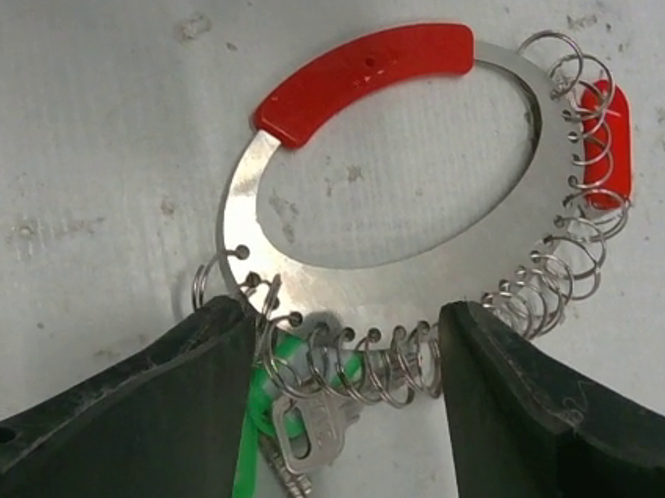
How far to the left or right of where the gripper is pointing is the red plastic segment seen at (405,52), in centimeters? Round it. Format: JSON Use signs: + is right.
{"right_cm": 2}
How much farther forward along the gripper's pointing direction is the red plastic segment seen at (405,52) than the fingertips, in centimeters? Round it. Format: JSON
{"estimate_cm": 10}
